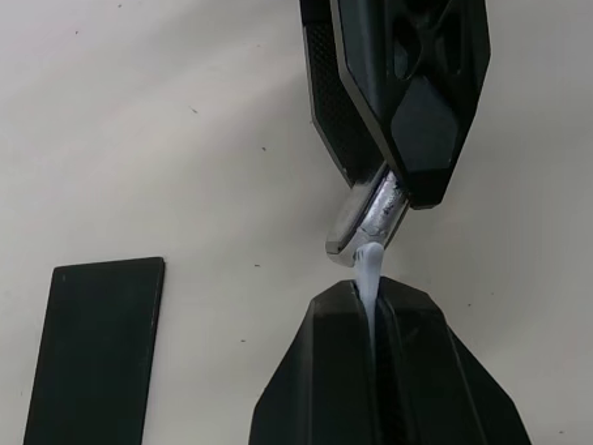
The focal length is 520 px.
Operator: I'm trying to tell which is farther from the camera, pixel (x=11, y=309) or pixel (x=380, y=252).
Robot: pixel (x=11, y=309)
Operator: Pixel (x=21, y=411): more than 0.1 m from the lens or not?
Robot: yes
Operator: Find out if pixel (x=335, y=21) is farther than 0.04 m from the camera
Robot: yes
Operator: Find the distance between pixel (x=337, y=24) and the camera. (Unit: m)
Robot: 0.096 m
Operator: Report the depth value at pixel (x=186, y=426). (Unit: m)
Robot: 0.180 m
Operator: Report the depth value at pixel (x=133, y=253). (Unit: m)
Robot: 0.221 m
